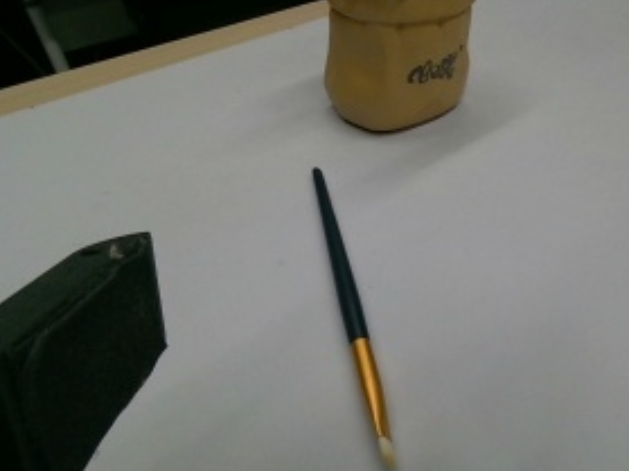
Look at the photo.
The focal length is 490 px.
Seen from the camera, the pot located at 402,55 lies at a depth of 246 mm.
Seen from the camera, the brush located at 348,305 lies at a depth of 181 mm.
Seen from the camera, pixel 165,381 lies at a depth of 169 mm.
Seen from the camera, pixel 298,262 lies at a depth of 206 mm.
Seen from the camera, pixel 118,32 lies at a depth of 1530 mm.
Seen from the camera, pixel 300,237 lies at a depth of 218 mm.
